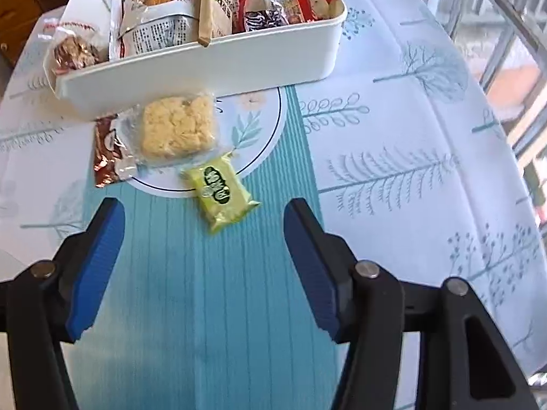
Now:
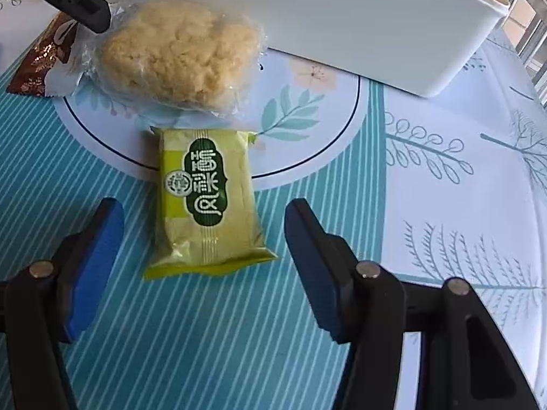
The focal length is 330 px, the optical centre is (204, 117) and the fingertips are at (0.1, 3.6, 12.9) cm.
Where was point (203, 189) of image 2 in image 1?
[217, 189]
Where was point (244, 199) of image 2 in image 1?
[237, 185]
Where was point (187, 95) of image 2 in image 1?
[196, 150]
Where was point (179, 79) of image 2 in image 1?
[188, 145]
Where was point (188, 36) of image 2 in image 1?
[178, 121]
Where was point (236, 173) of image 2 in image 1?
[228, 175]
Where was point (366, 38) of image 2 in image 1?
[269, 71]
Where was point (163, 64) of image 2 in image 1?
[177, 142]
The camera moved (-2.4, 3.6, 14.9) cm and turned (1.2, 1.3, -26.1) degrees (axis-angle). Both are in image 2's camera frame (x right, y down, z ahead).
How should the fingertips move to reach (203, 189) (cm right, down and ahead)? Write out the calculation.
Same point in image 1: (217, 189)
Lens distortion: small
Without the rotation = (217, 189) rotated by (-1.2, -1.3, 26.1) degrees = (175, 193)
Disparity in x = 175 - 203 = -28 px
Pixels from centre = 175 - 204 = -29 px
Depth = (focal length × move right - pixels from centre × move ahead) / disparity = (330 × (-2.4) - (-29) × 14.9) / (-28) = (-792 - (-432.1)) / (-28) = -359.9 / (-28) = 12.9 cm
Right of the camera = (x - centre x) × depth / focal length = (203 - 204) × 12.9 / 330 = 0.0 cm
Down from the camera = (y - centre y) × depth / focal length = (189 - 117) × 12.9 / 330 = 2.8 cm
Offset = (right, down, depth) - fingertips = (0.0, 2.8, 12.9) - (0.1, 3.6, 12.9) = (-0.1, -0.8, 0.0) cm
Between the fingers? yes
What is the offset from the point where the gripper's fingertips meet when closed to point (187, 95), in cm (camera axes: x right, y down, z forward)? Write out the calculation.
Same point in image 1: (196, 150)
Lens distortion: small
Without the rotation = (196, 150) rotated by (-1.2, -1.3, 26.1) degrees = (173, 148)
Disparity in y = 148 - 95 = 53 px
Pixels from centre = 148 - 117 = 31 px
Depth = (focal length × move down - pixels from centre × move ahead) / disparity = (330 × 3.6 - 31 × 14.9) / 53 = (1188 - 461.9) / 53 = 726.1 / 53 = 13.7 cm
Right of the camera = (x - centre x) × depth / focal length = (187 - 204) × 13.7 / 330 = -0.7 cm
Down from the camera = (y - centre y) × depth / focal length = (95 - 117) × 13.7 / 330 = -0.9 cm
Offset = (right, down, depth) - fingertips = (-0.7, -0.9, 13.7) - (0.1, 3.6, 12.9) = (-0.8, -4.5, 0.8) cm
Between the fingers? no
